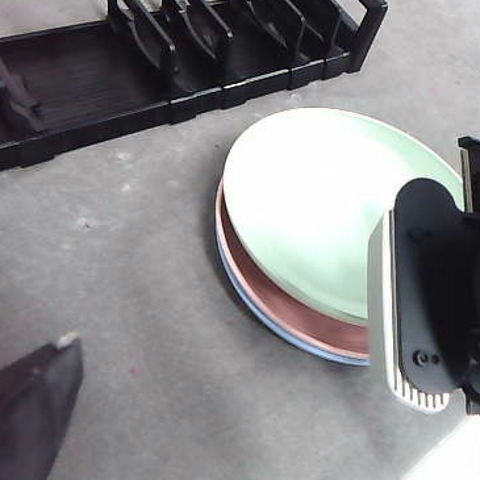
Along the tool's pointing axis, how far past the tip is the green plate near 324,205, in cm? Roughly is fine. 32 cm
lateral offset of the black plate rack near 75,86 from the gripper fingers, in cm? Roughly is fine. Left: 19 cm
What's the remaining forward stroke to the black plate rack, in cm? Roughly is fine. 38 cm
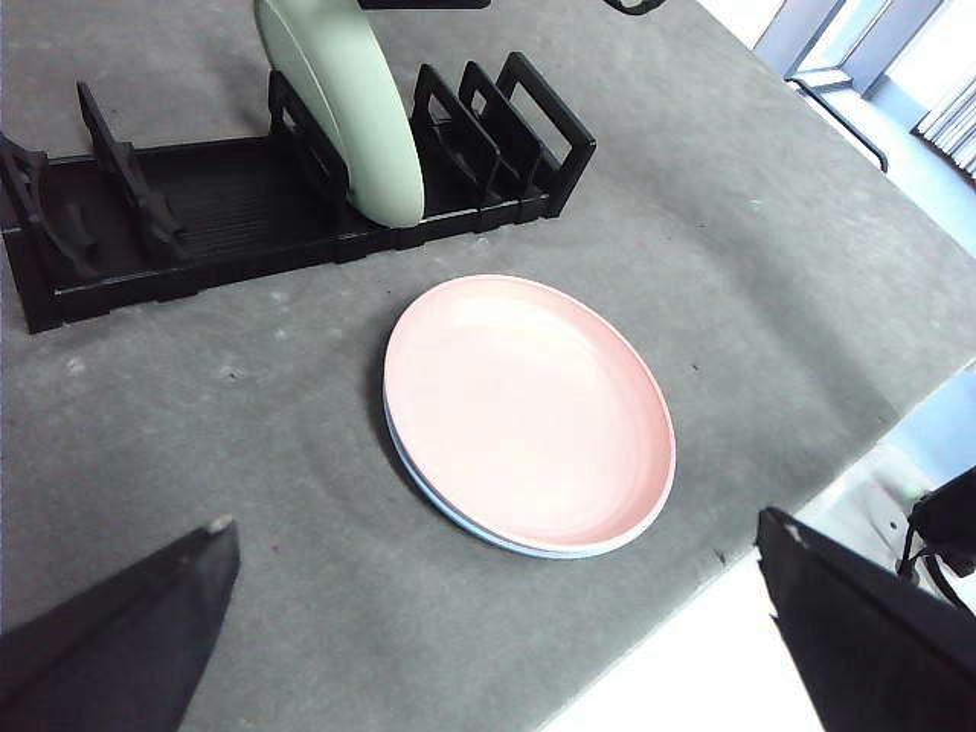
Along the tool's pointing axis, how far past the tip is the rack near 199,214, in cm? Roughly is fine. 37 cm
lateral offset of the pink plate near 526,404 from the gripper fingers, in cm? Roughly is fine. Right: 2 cm
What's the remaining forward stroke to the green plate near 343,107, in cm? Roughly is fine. 30 cm
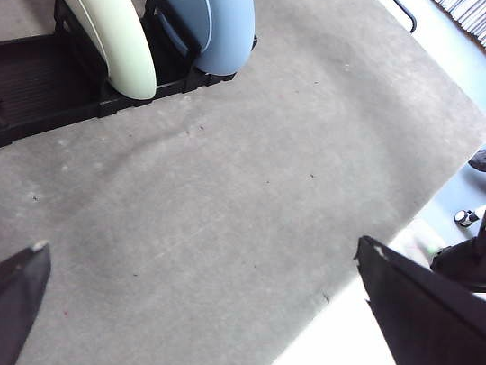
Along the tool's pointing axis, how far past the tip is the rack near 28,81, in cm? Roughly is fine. 34 cm
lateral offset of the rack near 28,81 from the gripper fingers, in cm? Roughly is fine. Left: 19 cm
